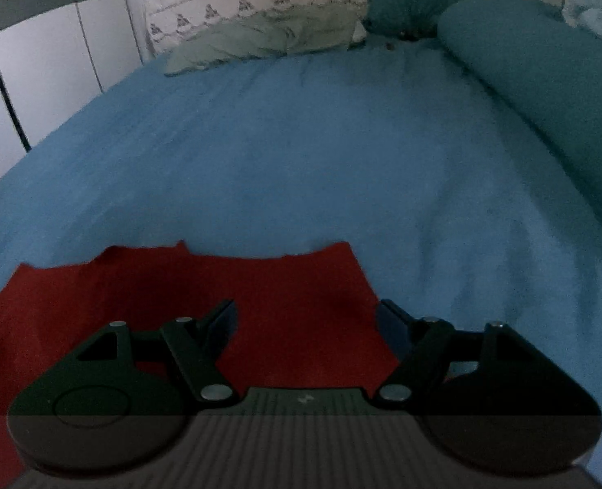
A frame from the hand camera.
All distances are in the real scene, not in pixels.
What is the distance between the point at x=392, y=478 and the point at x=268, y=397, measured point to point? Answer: 0.030 metres.
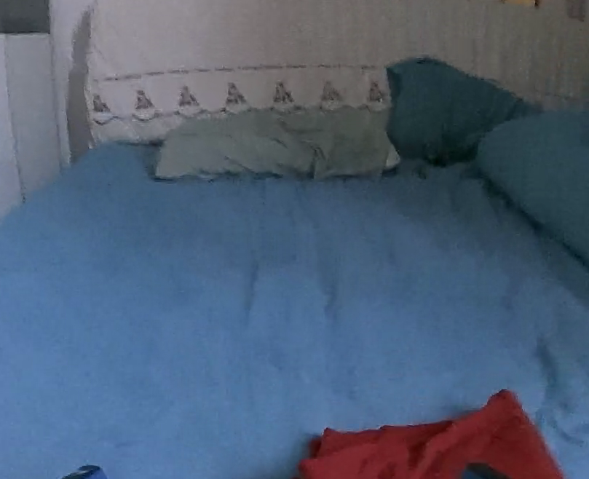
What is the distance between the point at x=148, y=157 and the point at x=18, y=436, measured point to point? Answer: 1.229 metres.
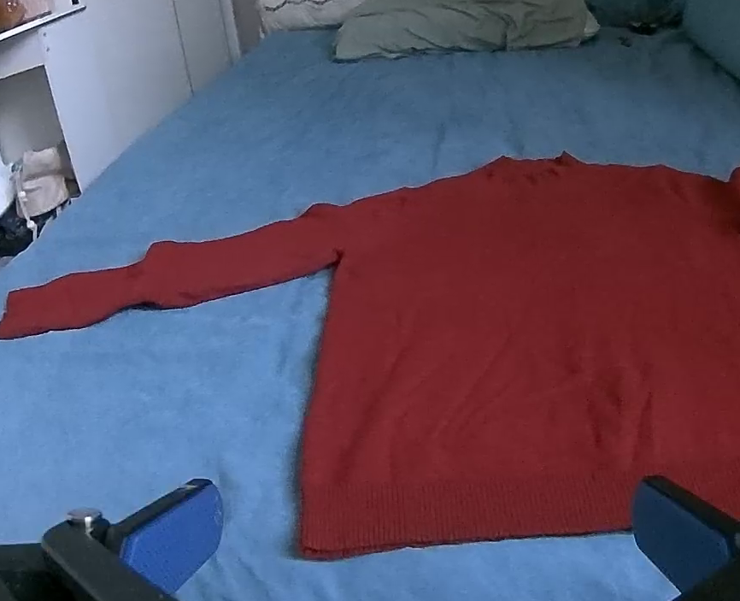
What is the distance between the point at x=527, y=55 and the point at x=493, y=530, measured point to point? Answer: 1.240 metres.
